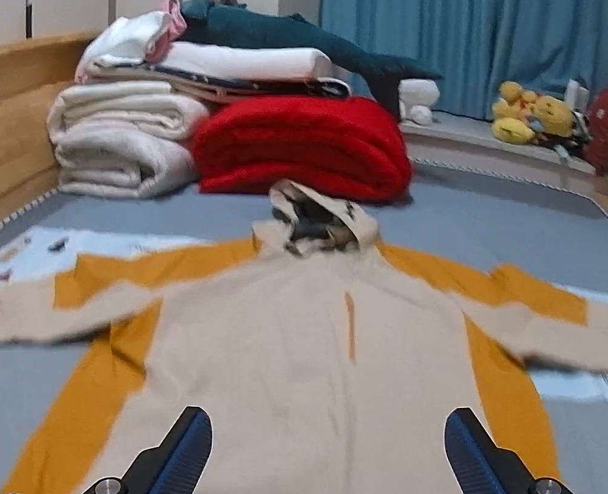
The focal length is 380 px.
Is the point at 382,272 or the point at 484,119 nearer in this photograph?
the point at 382,272

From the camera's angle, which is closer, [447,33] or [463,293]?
[463,293]

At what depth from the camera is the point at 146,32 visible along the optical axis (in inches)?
37.53

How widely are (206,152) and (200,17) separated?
48.6 cm

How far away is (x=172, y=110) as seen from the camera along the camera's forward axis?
3.280 ft

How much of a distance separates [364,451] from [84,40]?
161.5 centimetres

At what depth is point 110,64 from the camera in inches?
37.82

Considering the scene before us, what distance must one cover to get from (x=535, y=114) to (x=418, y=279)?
1122 mm

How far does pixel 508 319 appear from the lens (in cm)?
51.8

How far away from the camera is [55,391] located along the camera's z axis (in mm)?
409

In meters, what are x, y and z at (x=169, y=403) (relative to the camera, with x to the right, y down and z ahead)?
(-0.163, 0.179, 0.397)

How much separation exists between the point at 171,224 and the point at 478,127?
1389mm

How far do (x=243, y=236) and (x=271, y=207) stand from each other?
16.6 cm

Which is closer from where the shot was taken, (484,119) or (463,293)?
(463,293)

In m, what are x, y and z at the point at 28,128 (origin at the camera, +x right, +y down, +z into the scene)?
(-0.947, -0.456, 1.001)

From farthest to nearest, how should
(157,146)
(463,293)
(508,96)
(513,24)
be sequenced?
1. (513,24)
2. (508,96)
3. (157,146)
4. (463,293)

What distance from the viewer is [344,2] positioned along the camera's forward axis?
5.676ft

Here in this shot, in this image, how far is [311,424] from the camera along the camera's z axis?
0.373 m

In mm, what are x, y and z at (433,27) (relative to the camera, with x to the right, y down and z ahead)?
(657, -1215, 1699)

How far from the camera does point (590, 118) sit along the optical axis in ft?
3.925

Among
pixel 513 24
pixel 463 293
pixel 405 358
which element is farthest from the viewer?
pixel 513 24

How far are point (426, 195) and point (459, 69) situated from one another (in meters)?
1.180

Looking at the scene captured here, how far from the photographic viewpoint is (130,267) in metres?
0.648
